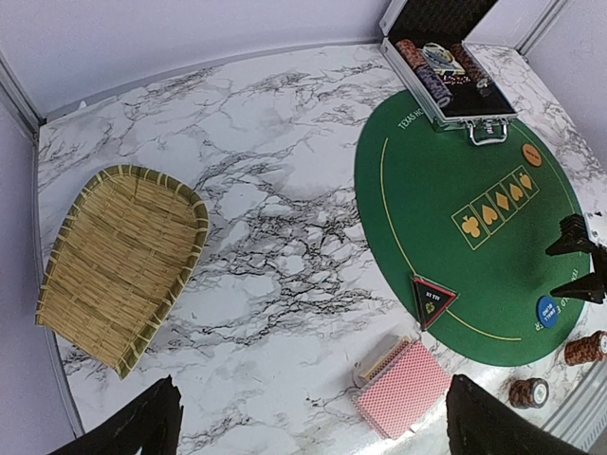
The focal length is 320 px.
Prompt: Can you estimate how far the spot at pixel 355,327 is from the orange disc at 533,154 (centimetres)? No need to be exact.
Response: 48

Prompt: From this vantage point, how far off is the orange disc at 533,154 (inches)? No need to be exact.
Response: 20

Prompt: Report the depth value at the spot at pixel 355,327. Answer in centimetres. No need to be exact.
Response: 34

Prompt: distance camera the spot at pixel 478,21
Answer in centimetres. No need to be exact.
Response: 48

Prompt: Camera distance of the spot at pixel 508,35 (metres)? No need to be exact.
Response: 0.64

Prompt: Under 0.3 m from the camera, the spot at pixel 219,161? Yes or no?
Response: No

